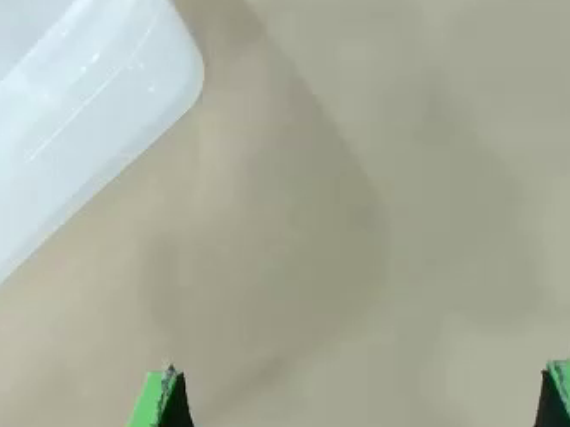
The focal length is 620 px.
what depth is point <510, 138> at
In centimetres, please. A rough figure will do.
23 cm
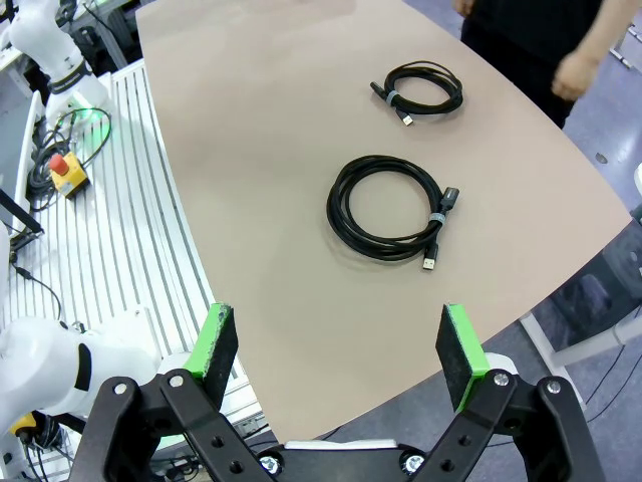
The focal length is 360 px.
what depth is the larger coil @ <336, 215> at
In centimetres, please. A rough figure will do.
44 cm
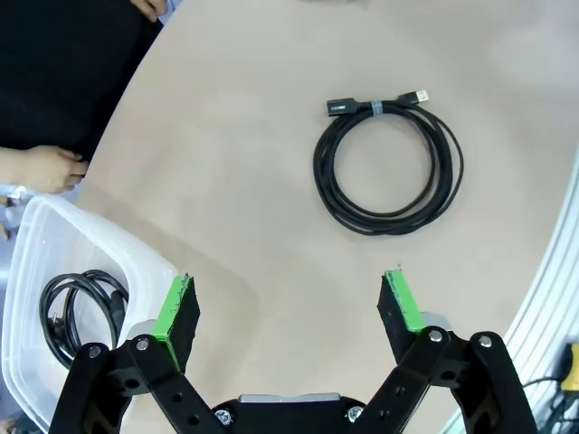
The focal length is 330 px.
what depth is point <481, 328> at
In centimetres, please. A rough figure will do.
31 cm
